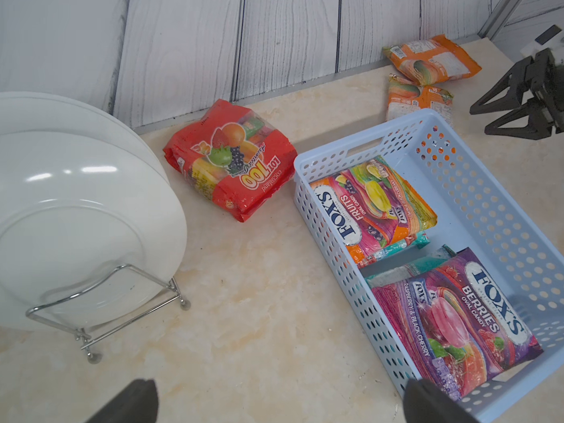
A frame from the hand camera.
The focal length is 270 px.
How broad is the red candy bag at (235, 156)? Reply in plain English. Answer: 6.0 inches or so.
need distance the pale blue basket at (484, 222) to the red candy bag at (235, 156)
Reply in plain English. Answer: Close to 14.7 inches.
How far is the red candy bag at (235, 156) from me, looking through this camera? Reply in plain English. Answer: I'd say 15.3 inches.
